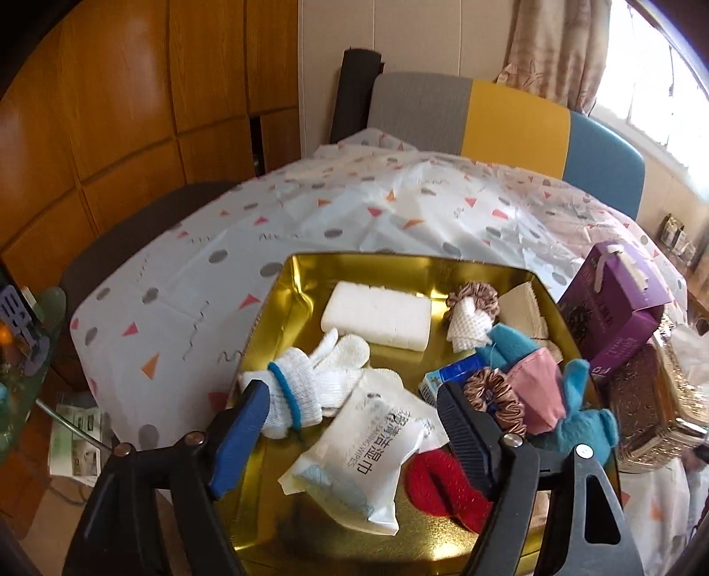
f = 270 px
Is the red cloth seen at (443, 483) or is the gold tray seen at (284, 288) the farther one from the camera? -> The gold tray is the farther one.
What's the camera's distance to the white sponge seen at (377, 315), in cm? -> 24.8 cm from the camera.
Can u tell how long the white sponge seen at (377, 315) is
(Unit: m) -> Somewhere around 0.097 m.
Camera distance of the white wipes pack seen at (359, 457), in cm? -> Approximately 14.5 cm.
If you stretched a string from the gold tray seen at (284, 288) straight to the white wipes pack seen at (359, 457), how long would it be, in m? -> Roughly 0.176 m.
